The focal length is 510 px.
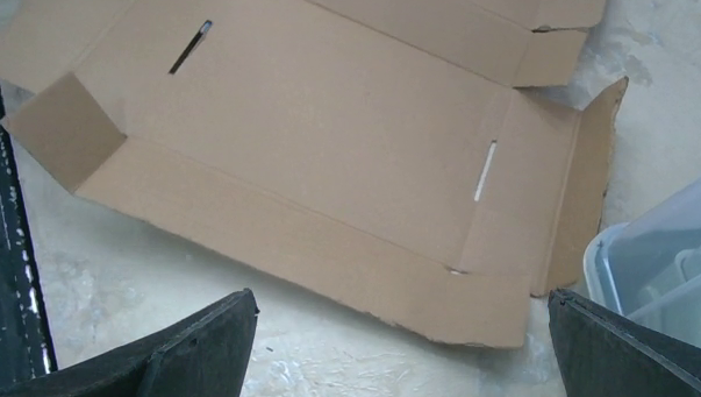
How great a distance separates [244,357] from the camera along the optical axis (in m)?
0.141

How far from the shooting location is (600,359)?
0.342 feet

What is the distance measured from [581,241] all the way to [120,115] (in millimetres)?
342

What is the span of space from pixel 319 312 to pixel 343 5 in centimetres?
26.5

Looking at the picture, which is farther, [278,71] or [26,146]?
[278,71]

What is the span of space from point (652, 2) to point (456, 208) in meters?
0.326

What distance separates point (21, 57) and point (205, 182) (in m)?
0.165

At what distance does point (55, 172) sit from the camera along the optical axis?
13.40 inches

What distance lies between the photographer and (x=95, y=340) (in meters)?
0.356

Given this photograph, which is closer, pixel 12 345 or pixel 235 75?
pixel 12 345

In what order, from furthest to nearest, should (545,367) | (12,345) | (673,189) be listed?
(673,189), (12,345), (545,367)

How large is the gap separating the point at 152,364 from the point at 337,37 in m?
0.384

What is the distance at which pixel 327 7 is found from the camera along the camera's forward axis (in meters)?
0.445

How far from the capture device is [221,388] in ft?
0.402

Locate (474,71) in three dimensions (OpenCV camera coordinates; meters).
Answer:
(0.110, -0.112, 0.435)

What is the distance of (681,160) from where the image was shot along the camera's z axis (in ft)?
1.293

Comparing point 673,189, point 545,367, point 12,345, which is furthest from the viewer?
point 673,189

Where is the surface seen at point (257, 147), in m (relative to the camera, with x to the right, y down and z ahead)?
(-0.069, -0.039, 0.393)

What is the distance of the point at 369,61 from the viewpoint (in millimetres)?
431

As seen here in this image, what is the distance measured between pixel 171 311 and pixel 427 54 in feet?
0.946

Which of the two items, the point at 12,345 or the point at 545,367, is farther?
the point at 12,345

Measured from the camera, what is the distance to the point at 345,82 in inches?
16.61

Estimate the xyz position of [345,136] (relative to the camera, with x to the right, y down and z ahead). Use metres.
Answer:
(-0.002, -0.049, 0.402)
